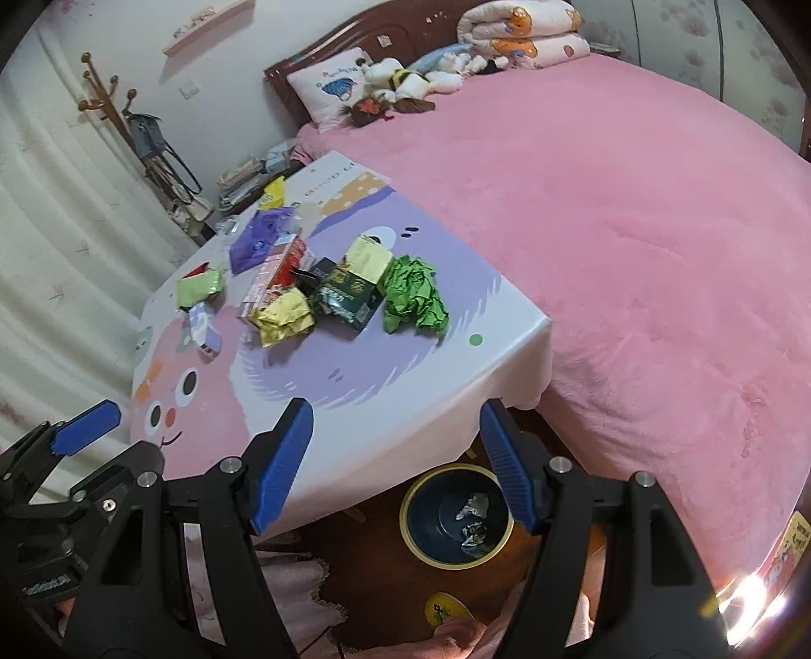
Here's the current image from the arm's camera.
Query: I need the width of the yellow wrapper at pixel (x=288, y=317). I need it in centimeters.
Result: 4.5 centimeters
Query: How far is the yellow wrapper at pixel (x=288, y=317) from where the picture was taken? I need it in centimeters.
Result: 33.1 centimeters
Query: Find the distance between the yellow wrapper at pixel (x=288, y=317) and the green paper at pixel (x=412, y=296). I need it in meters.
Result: 0.140 meters
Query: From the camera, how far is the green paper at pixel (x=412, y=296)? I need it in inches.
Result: 11.8 inches
